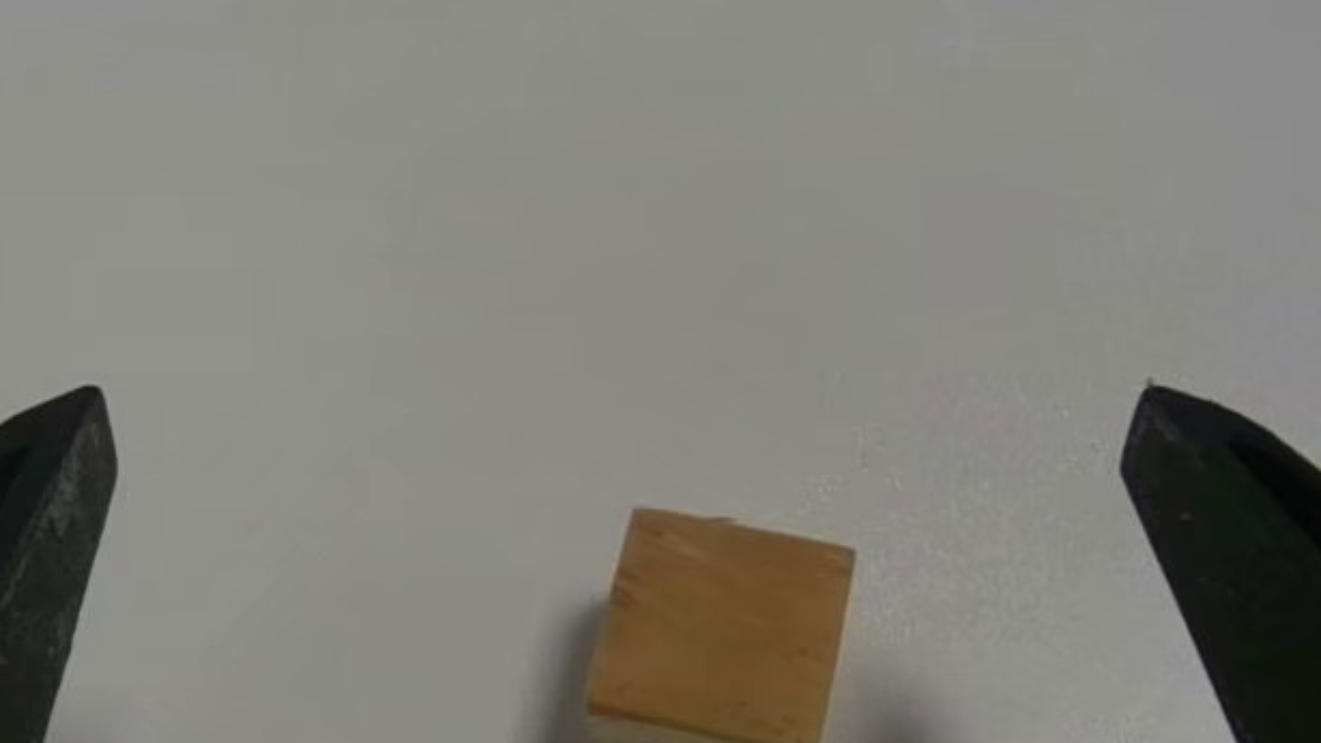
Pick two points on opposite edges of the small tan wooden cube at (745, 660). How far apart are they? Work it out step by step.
Actual size ≈ 2.6 cm
Endpoints: (601, 628), (831, 680)
Size in pixels = √((831 − 601)² + (680 − 628)²) = 236 px
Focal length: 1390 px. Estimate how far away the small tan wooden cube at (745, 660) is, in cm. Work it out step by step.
Distance from the camera = focal length × actual size ÷ size in pixels = 1390 × 2.6 ÷ 236 = 15.3 cm
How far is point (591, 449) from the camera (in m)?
0.194
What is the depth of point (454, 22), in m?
0.231
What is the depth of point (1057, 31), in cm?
22.0
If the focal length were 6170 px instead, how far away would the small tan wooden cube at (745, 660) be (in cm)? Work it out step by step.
Distance from the camera = focal length × actual size ÷ size in pixels = 6170 × 2.6 ÷ 236 = 68.0 cm
